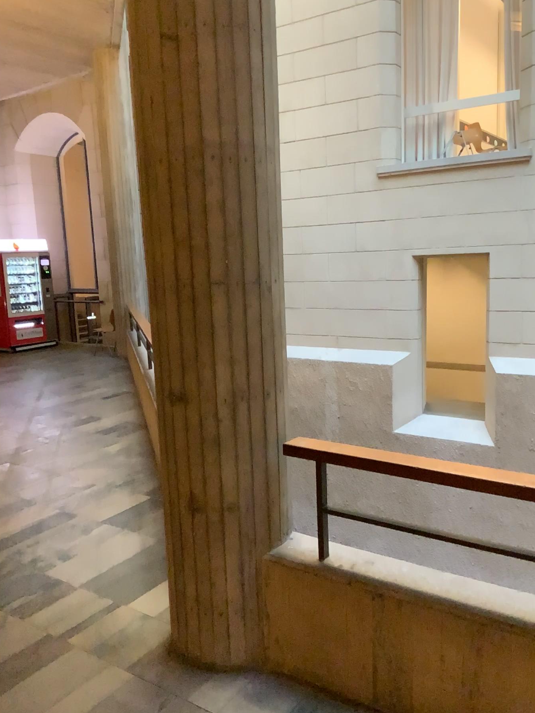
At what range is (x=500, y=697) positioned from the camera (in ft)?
6.60

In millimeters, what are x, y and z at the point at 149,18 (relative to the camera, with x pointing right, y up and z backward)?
(-411, 1175, -2191)

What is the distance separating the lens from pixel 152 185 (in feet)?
7.55

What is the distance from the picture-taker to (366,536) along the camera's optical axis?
247 cm

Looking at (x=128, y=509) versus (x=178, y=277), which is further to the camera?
(x=128, y=509)

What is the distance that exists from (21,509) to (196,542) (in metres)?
2.17

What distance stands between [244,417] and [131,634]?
45.9 inches

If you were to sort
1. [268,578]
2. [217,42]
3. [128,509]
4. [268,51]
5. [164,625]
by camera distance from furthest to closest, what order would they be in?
[128,509], [164,625], [268,578], [268,51], [217,42]

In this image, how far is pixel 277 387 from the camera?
2.44 m

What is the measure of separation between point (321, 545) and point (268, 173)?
1.43 meters

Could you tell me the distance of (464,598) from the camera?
6.82 feet

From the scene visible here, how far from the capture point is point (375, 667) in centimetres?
226

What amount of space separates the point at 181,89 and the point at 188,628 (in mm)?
2056

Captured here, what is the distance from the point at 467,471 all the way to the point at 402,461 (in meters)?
0.22

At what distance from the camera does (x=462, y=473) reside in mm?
2107

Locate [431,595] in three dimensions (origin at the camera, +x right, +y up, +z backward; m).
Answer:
(0.55, -0.80, -2.12)

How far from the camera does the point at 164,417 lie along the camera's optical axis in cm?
238

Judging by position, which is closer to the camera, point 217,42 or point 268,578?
point 217,42

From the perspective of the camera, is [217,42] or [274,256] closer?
[217,42]

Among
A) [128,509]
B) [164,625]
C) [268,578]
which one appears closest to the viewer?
[268,578]

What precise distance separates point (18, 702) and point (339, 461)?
58.8 inches

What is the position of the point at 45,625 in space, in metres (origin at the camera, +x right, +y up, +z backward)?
(-1.00, -1.21, -2.85)

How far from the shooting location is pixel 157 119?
2232 mm
